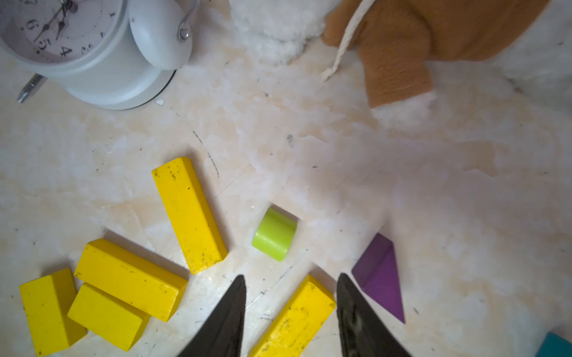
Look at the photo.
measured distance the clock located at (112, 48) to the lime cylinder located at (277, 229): 17.5 centimetres
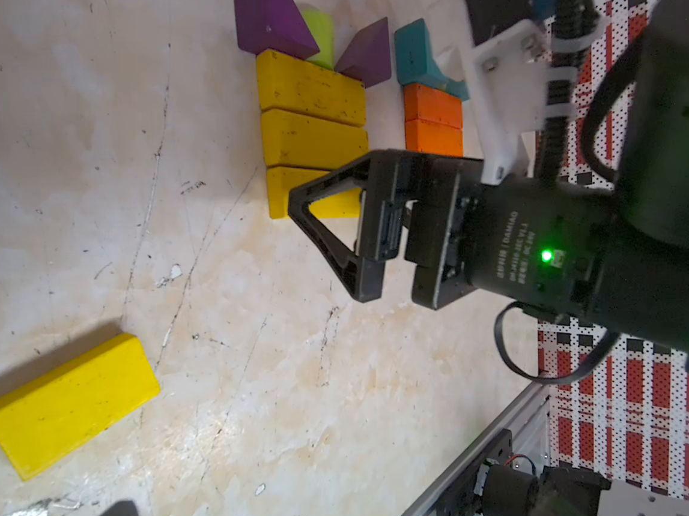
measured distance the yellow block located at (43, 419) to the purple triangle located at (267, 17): 21.4 centimetres
